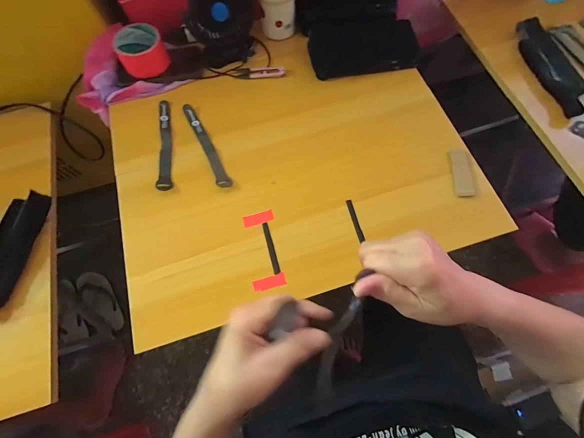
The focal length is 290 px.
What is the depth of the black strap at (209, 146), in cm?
52.0
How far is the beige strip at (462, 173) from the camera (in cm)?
46.6
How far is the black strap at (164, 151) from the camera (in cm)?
51.7
